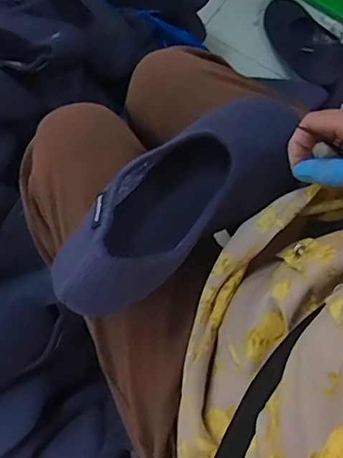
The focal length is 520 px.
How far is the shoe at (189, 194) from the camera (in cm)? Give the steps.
Edge pixels: (54, 292), (298, 115)
Physical span across the line of sight ≈ 24.7 cm
Span in pixels = √((298 − 54)² + (292 − 115)²) = 301 px
Distance from the camera = focal length × physical span / span in pixels = 520 × 24.7 / 301 = 42.7 cm
